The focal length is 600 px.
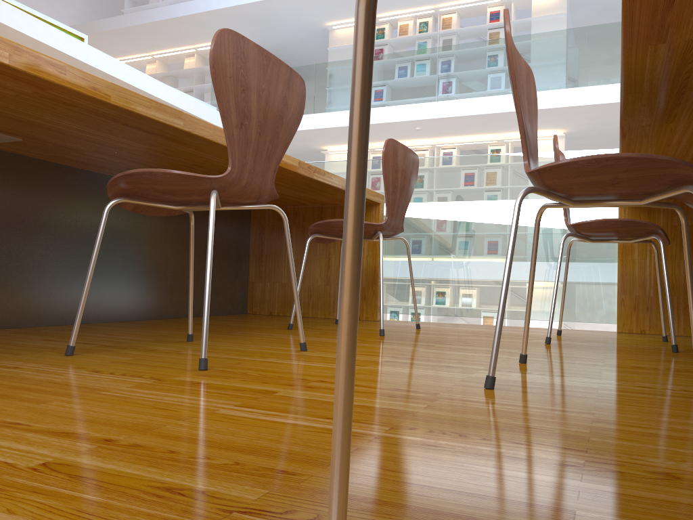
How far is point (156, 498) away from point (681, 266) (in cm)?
250

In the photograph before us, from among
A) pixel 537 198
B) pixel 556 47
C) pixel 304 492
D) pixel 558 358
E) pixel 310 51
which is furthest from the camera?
pixel 310 51

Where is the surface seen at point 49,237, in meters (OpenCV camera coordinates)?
(-1.01, -0.08, 2.03)

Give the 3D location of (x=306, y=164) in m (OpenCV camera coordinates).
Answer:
(-0.14, -0.35, 2.17)

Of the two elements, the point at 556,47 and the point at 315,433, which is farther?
the point at 556,47

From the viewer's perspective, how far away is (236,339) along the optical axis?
5.82 feet

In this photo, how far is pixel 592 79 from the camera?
279 inches

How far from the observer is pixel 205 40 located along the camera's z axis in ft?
34.5

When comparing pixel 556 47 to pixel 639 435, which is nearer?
pixel 639 435

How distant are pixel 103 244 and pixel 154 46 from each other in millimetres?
9745

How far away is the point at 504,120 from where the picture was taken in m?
7.77

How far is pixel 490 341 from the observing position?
1.96 meters

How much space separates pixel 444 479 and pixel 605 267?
233 centimetres

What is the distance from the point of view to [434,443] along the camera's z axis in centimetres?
67

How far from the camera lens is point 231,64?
1243 mm

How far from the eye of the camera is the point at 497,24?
8.65 metres

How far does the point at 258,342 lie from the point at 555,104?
6.45m

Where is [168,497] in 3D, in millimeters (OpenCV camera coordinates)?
(-142, 191, 481)

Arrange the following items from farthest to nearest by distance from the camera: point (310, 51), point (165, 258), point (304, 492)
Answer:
point (310, 51)
point (165, 258)
point (304, 492)

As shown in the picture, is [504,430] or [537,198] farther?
[537,198]

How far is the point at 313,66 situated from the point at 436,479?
866 cm

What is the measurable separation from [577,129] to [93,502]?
8542 mm

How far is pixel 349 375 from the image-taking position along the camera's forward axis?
358mm
